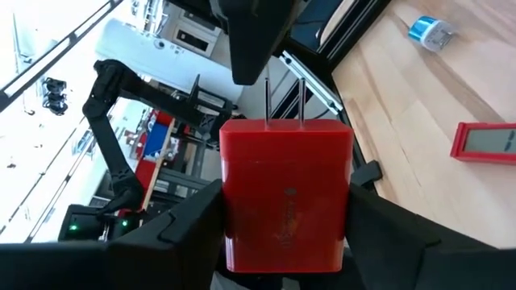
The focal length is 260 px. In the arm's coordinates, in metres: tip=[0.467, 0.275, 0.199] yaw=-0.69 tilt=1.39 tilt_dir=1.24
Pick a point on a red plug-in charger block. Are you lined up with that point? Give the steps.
Red plug-in charger block: at (286, 201)
Spot straight below the gripper: right of the image
Gap right in the image ~ 0.009 m (as if seen from straight overhead; perspective puts the point's pixel left of the landing spot)
Gap up in the image ~ -0.013 m
Image right, in the arm's axes = (cos(yaw), sin(yaw)) = (cos(-0.69), sin(-0.69)) = (0.771, -0.637)
Image up, in the arm's axes = (-sin(yaw), cos(yaw)) = (0.637, 0.771)
Move = gap right * image right + gap up * image up = 0.009 * (0.771, -0.637) + (-0.013) * (0.637, 0.771) = (-0.001, -0.016) m
New position = tip + move = (0.467, 0.275) + (-0.001, -0.016) = (0.466, 0.259) m
Distance to move = sqrt((-0.001)**2 + (-0.016)**2) = 0.016 m
Lined up (within 0.02 m)? 0.016 < 0.02, so yes
